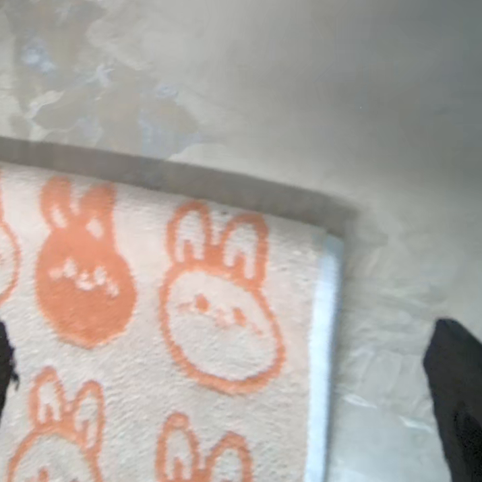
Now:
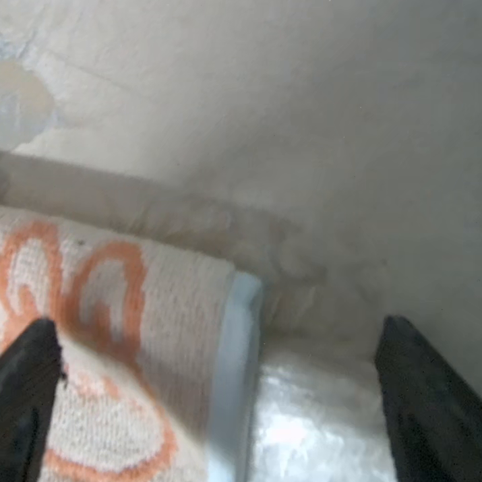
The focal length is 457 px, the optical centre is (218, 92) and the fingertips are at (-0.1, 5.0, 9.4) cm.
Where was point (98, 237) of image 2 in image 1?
[235, 210]
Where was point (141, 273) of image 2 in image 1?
[266, 230]
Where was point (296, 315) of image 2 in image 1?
[367, 268]
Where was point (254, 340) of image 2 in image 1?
[340, 284]
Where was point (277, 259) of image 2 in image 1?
[353, 229]
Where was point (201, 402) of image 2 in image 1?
[305, 327]
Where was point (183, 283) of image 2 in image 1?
[293, 237]
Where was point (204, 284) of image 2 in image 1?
[308, 238]
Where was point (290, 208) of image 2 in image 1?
[361, 195]
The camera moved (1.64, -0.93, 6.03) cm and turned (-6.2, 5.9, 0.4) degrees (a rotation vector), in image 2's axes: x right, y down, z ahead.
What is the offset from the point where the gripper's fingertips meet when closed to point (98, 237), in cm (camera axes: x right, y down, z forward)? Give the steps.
Same point in image 1: (235, 210)
Lens distortion: small
With the camera's turn undone = (235, 210) rotated by (6.2, -5.9, -0.4) degrees = (189, 159)
Disparity in x = 189 − 98 = 91 px
Pixels from centre = 189 − 218 = -29 px
Depth = (focal length × move right − pixels from centre × move ahead) ÷ disparity = (457 × 1.64 − (-29) × 6.03) ÷ 91 = (749.48 − (-174.87)) ÷ 91 = 924.35 ÷ 91 = 10.2 cm
Right of the camera ≈ -2.7 cm
Down from the camera ≈ 3.0 cm
From the fingertips = (right, down, depth) − fingertips = (-2.7, 3.0, 10.2) − (-0.1, 5.0, 9.4) = (-2.6, -2.0, 0.8) cm
Between the fingers? no
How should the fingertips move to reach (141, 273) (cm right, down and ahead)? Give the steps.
Same point in image 1: (266, 230)
Lens distortion: small
With the camera's turn undone = (266, 230) rotated by (6.2, -5.9, -0.4) degrees = (219, 177)
Disparity in y = 177 − 273 = -96 px
Pixels from centre = 177 − 92 = 85 px
Depth = (focal length × move down − pixels from centre × move ahead) ÷ disparity = (457 × (-0.93) − 85 × 6.03) ÷ (-96) = (-425.01 − 512.55) ÷ (-96) = -937.56 ÷ (-96) = 9.8 cm
Right of the camera ≈ -1.6 cm
Down from the camera ≈ 3.6 cm
From the fingertips = (right, down, depth) − fingertips = (-1.6, 3.6, 9.8) − (-0.1, 5.0, 9.4) = (-1.5, -1.4, 0.4) cm
Between the fingers? maybe
